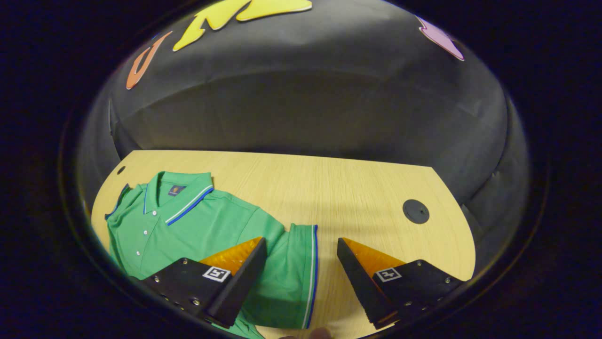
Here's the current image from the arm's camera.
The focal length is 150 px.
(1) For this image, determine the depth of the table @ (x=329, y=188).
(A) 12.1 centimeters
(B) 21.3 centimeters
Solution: (B)
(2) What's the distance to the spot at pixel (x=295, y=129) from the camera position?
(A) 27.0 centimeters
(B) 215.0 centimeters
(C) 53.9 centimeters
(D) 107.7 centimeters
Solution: (A)
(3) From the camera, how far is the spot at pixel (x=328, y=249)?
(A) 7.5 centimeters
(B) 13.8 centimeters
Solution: (B)
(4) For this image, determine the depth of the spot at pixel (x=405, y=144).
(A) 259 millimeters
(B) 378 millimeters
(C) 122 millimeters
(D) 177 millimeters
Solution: (A)
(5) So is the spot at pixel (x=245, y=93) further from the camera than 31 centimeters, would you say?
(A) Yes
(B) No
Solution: (B)
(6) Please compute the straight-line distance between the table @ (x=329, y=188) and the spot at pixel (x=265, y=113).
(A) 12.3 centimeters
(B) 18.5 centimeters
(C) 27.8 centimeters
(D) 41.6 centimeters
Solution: (B)
